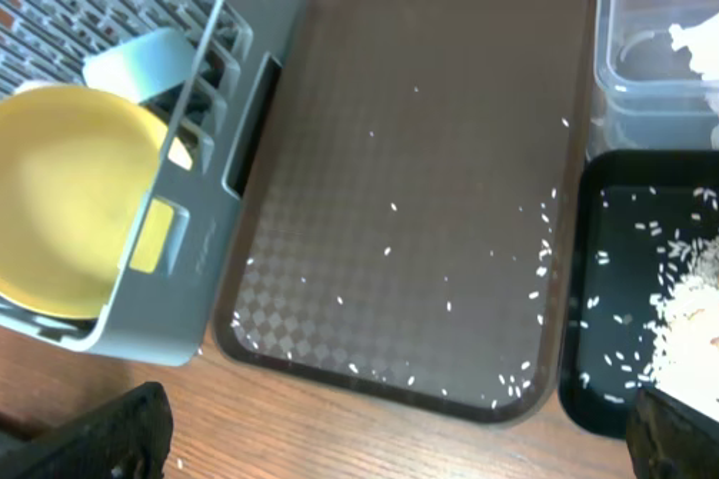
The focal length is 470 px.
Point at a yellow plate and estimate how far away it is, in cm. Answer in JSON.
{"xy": [52, 163], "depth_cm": 36.1}
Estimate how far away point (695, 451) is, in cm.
6.9
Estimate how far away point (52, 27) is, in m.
0.540
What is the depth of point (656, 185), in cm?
33.2
